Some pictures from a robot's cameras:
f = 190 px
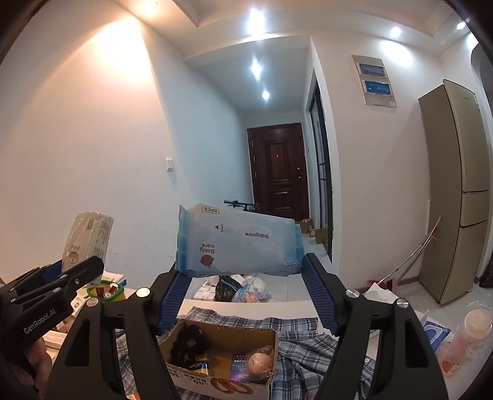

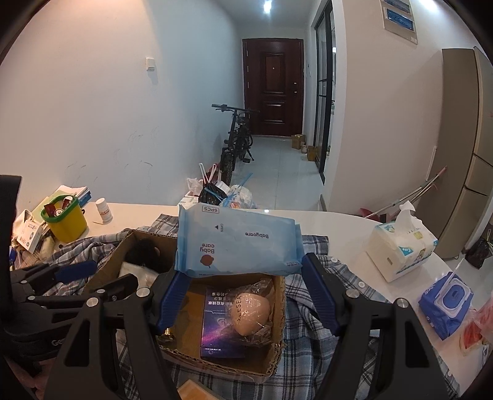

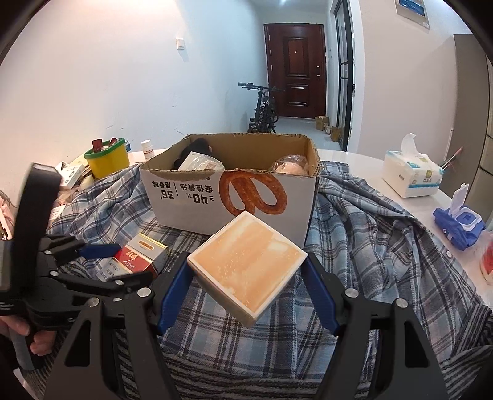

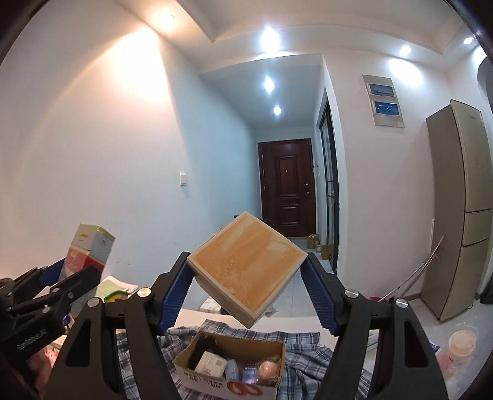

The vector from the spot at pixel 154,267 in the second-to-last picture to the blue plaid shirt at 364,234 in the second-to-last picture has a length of 0.8 feet.
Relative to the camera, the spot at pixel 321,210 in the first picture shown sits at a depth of 9.6 feet.
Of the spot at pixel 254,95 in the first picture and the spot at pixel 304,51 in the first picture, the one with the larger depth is the spot at pixel 254,95 in the first picture.
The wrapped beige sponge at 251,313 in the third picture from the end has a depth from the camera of 0.5 feet.
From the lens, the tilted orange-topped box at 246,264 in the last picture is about 0.3 feet away.
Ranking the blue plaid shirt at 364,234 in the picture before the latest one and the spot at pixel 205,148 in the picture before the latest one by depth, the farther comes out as the spot at pixel 205,148 in the picture before the latest one.
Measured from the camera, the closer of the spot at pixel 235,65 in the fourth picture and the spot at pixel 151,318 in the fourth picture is the spot at pixel 151,318 in the fourth picture.
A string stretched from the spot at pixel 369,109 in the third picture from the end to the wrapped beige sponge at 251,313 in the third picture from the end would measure 4.6 feet.
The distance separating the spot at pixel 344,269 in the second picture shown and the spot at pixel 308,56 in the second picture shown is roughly 11.6 feet.
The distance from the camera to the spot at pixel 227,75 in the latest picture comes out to 5.5 feet.
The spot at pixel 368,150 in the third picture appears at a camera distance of 4.0 feet.
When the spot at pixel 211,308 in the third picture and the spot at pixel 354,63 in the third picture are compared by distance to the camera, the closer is the spot at pixel 211,308 in the third picture.
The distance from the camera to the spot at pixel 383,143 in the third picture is 3.7 feet.
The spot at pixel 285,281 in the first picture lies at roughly 6.2 feet from the camera.
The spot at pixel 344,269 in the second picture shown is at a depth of 0.9 feet.
